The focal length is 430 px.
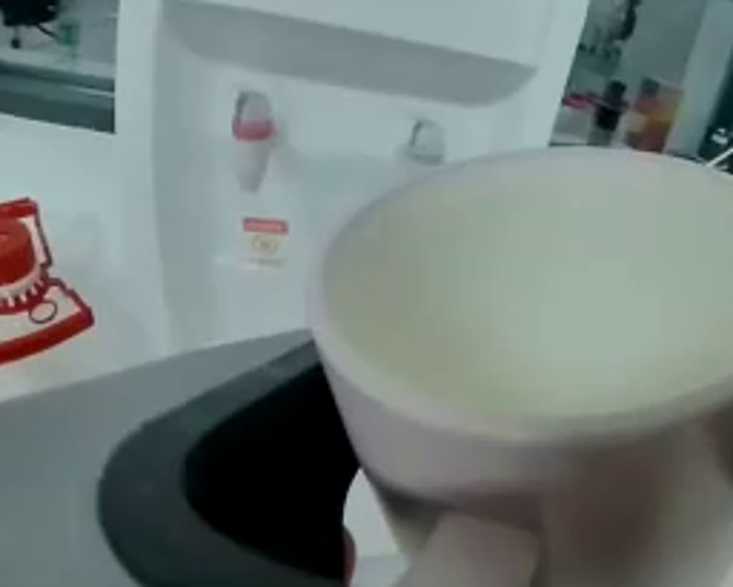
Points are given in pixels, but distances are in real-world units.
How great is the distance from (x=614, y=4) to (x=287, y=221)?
1116 mm

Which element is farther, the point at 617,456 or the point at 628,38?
the point at 628,38

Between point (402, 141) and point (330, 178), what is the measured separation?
0.198 feet

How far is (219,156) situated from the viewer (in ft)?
1.035

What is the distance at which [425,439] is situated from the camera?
77 mm

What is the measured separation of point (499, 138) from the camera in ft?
0.977

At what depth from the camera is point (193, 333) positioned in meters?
0.403

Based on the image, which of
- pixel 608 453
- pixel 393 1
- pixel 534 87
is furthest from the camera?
pixel 534 87

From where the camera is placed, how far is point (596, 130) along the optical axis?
1.191m

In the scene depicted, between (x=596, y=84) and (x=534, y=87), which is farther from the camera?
(x=596, y=84)

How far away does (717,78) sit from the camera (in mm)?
973

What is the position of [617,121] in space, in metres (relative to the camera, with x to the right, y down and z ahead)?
(0.777, -0.520, 1.151)

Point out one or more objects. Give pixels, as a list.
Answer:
- cup (574,373)

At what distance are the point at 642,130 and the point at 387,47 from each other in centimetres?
138.8

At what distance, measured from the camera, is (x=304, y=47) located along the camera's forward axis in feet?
0.848

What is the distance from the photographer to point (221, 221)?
352mm

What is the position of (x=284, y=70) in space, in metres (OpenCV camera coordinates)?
(-0.063, -0.140, 0.278)

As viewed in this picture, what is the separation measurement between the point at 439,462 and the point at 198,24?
269 mm
